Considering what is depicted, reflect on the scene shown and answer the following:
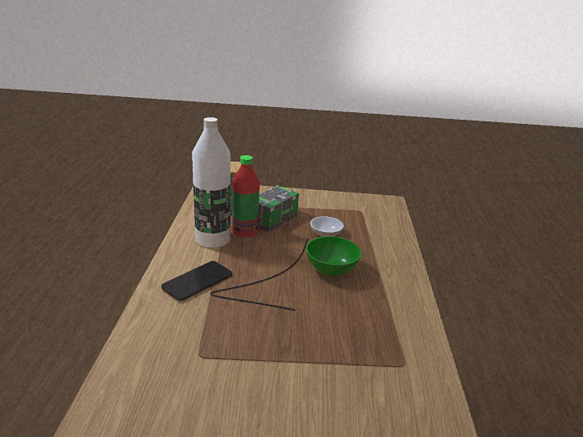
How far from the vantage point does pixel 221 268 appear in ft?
3.85

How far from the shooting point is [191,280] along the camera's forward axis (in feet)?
3.69

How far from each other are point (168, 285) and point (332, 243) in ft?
1.31

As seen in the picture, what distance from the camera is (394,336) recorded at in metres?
1.01

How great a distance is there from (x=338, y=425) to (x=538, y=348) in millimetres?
1913

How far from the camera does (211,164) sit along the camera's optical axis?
1.16 m

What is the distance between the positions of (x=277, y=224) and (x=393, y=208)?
14.59 inches

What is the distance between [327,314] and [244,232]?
35.8 centimetres

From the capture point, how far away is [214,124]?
3.783 ft

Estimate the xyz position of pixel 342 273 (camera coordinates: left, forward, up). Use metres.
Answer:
(-0.113, 1.157, -0.123)

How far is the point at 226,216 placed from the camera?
125.0 cm

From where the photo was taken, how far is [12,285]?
255.9cm

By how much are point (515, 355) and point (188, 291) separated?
181.3cm

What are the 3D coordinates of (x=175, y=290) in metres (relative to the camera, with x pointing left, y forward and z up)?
(0.247, 1.086, -0.154)

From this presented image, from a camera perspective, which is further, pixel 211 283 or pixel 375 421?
pixel 211 283

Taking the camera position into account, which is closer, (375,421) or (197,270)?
(375,421)

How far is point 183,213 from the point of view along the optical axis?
142.4 centimetres

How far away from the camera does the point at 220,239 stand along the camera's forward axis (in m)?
1.26

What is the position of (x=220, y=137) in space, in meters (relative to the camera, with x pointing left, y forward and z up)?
(0.162, 1.175, 0.185)

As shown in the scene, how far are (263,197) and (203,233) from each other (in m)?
0.21
